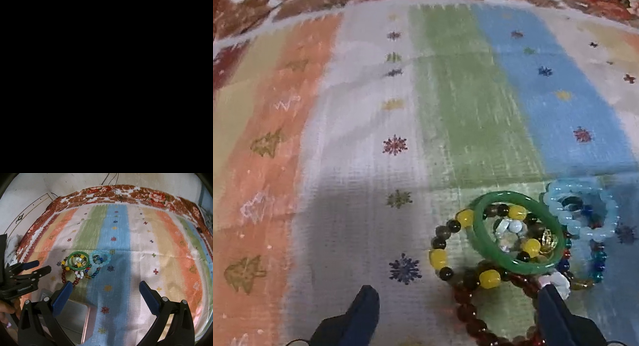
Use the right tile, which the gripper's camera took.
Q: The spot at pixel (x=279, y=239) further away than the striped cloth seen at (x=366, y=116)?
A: no
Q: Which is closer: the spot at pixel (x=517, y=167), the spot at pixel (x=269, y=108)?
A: the spot at pixel (x=517, y=167)
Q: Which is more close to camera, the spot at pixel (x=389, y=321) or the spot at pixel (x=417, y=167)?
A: the spot at pixel (x=389, y=321)
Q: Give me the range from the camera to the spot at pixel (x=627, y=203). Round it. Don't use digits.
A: twenty-three centimetres
